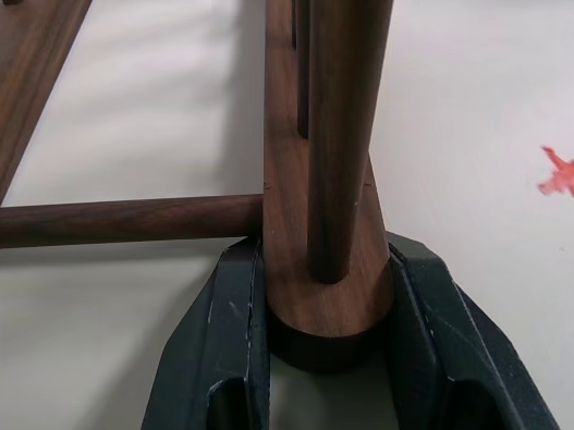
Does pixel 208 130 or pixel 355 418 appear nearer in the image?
pixel 355 418

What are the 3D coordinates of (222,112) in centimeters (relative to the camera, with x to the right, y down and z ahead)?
(-2.1, -3.3, 14.0)

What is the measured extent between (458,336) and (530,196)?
2.83 inches

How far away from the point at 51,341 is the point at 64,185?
0.051 m

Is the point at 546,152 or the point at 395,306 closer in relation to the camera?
the point at 395,306

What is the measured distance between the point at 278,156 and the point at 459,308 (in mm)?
52

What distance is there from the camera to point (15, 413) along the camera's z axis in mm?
85

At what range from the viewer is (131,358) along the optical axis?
0.298ft

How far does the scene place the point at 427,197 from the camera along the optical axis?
117mm

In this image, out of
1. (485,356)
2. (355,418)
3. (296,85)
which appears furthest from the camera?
(296,85)

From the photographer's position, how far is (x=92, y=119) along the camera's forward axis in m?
0.140

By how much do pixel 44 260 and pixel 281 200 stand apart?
0.206 feet

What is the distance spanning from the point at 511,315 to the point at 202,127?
10.0 cm

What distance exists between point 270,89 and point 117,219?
0.052m

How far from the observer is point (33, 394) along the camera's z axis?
0.285ft

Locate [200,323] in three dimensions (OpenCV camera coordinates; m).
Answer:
(-0.014, 0.017, 0.068)

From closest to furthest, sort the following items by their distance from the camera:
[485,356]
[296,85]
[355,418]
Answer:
[485,356], [355,418], [296,85]

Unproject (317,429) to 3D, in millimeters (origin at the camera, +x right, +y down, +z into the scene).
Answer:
(6, 41, 83)

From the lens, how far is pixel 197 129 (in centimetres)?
13.5

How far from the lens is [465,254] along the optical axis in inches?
4.22

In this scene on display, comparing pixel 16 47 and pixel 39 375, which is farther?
pixel 16 47

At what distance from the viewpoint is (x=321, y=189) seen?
0.065 meters

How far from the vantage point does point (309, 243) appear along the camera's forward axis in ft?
0.247
